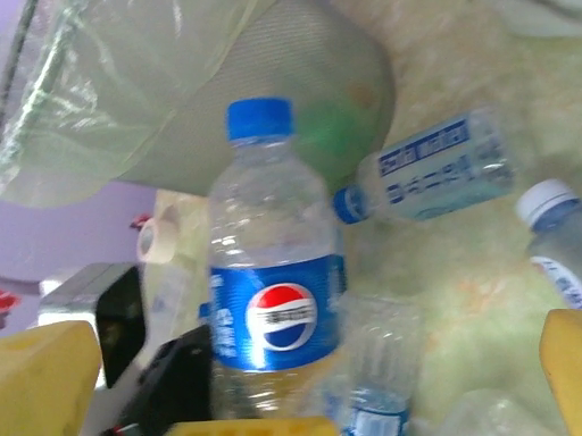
Question: To slide the blue-labelled bottle seen at x=449, y=168 to the horizontal centre of the photo, which way should it move, right or left?
[A] right [B] left
Answer: [B]

Question: For someone opposite the camera, to bring the Pepsi bottle seen at x=275, y=282 closer to the white cap seen at x=548, y=192, should I say move it to your right or left?
[A] left [B] right
Answer: [A]

Question: False or true: from the camera, it is false that the Pepsi bottle seen at x=275, y=282 is right of the blue-labelled bottle seen at x=449, y=168?
[A] false [B] true
Answer: [B]

Question: Rotating the image by a half turn, which half holds the white cap seen at x=548, y=192, left or right?
[A] right [B] left
Answer: [B]

